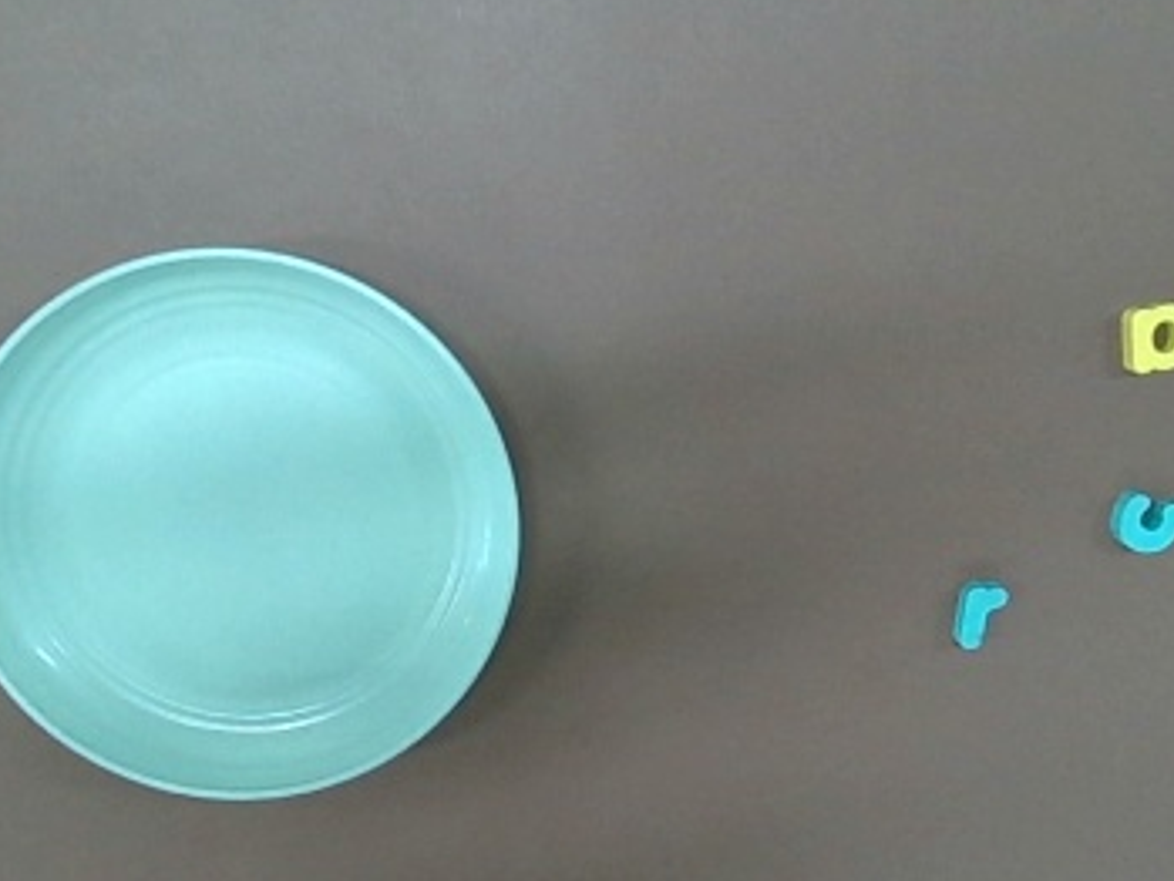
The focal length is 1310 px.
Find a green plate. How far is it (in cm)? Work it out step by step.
Pixel: (230, 509)
Endpoints: (228, 250), (228, 798)
Apparent size = 798 − 250 = 548 px
Actual size ≈ 19.6 cm
Distance from the camera = focal length × actual size ÷ apparent size = 1310 × 19.6 ÷ 548 = 46.9 cm
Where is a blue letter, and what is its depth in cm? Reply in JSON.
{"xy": [1145, 519], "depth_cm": 49.3}
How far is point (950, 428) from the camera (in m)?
0.481
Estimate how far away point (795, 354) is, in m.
0.471
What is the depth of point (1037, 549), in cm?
49.5
